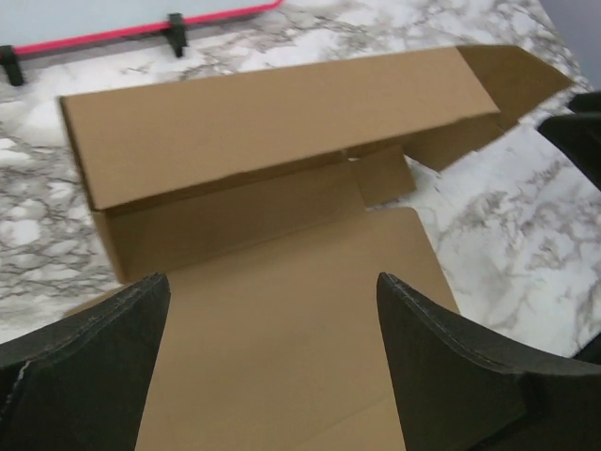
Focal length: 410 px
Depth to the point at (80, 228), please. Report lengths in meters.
0.341 m or so.
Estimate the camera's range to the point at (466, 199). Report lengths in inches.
19.7 in.
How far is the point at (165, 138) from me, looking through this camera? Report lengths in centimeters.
The depth is 20.1 cm.
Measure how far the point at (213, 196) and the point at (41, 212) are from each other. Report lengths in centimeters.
Looks like 14.6 cm.
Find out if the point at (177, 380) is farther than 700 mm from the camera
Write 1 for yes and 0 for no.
0
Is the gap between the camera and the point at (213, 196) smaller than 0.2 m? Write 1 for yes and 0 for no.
0
